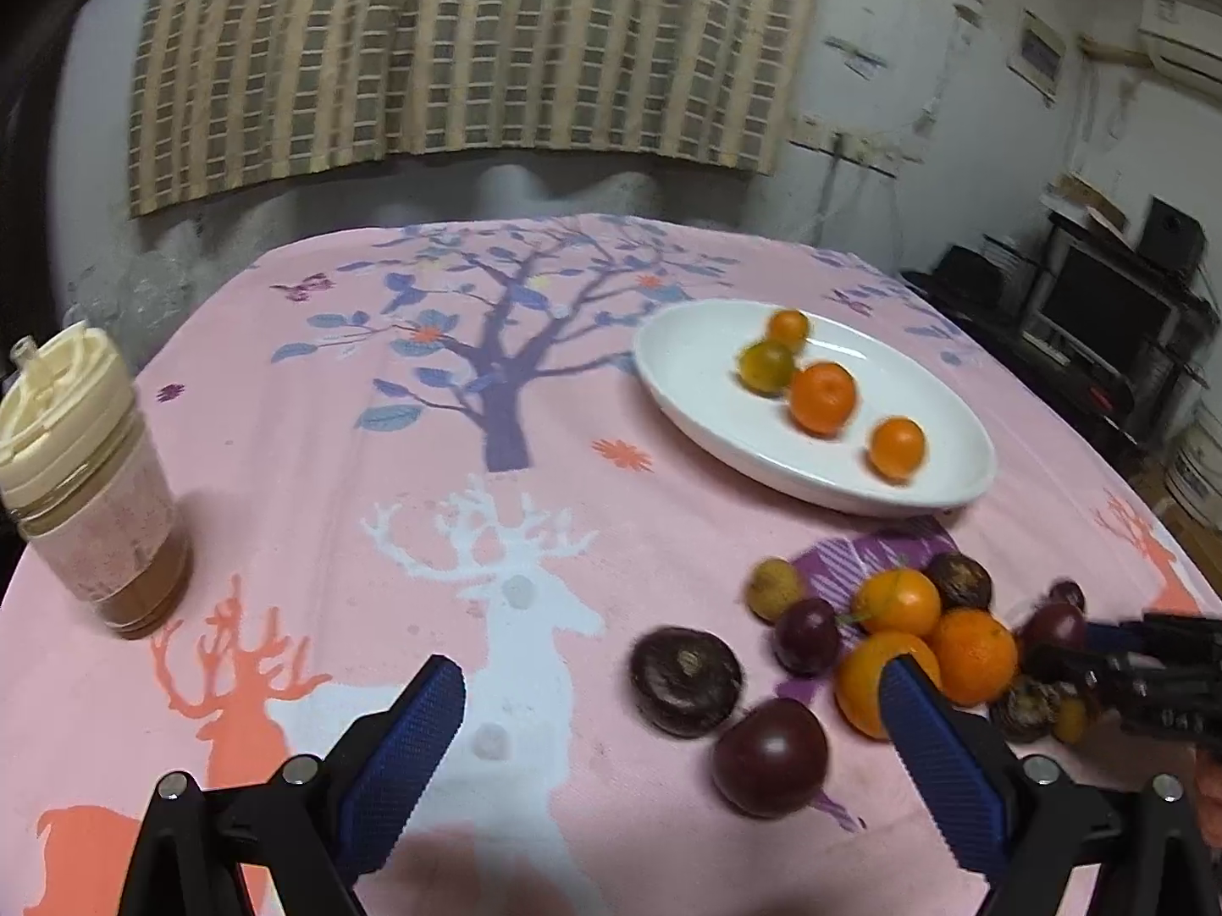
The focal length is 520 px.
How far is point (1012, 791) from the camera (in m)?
0.060
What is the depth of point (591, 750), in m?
0.162
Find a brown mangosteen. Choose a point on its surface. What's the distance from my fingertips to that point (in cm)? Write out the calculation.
Where the fingertips would meet: at (669, 654), depth ≈ 13.1 cm
Brown mangosteen: at (684, 680), depth ≈ 16.9 cm
Forward = object depth − fingertip depth = 16.9 − 13.1 = 3.8 cm
Right of the fingertips ≈ 0.5 cm
Down from the fingertips ≈ 1.9 cm
Straight-line distance = √(forward² + right² + down²) = √(3.8² + 0.5² + 1.9²) = 4.3 cm
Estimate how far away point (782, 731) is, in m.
0.145
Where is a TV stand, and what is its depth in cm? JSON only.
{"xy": [1062, 375], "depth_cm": 89.4}
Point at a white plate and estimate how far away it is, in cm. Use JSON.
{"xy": [702, 368], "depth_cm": 35.7}
